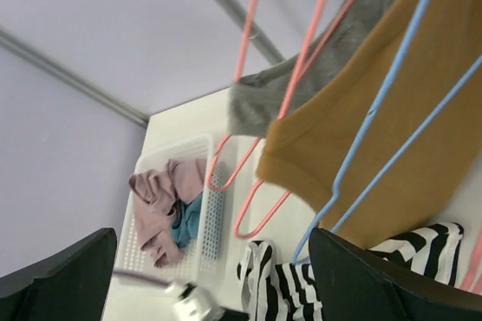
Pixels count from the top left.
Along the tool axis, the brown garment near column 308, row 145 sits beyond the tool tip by 0.116 m.
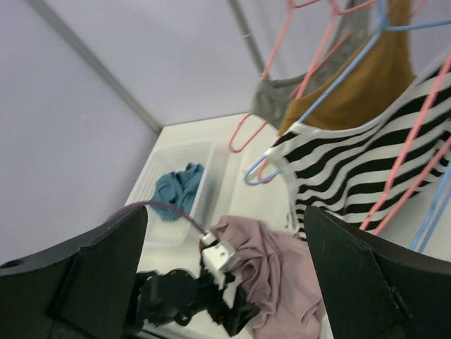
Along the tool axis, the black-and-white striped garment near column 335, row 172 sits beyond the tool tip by 0.170 m.
